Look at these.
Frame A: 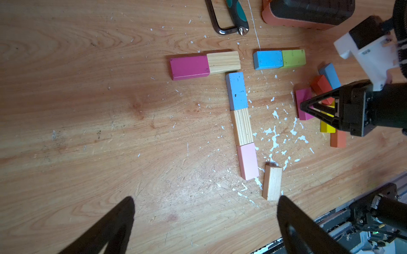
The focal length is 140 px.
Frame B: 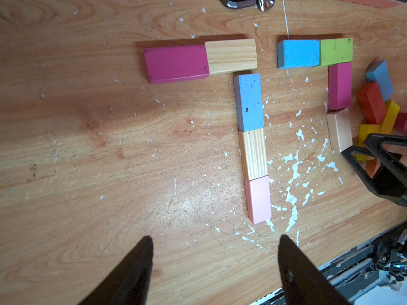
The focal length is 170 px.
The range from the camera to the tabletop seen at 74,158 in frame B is 17.2cm.
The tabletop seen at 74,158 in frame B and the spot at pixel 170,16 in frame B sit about 16.0cm from each other.
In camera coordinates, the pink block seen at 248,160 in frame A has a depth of 25.5cm.
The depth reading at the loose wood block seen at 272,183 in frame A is 27.2cm.
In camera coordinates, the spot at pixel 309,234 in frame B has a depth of 28.3cm.
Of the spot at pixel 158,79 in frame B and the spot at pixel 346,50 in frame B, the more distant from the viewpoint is the spot at pixel 346,50 in frame B.
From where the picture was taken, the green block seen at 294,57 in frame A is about 28.8cm away.
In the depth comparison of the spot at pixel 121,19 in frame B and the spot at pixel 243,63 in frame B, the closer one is the spot at pixel 121,19 in frame B.
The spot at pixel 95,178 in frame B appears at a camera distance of 18.0cm.
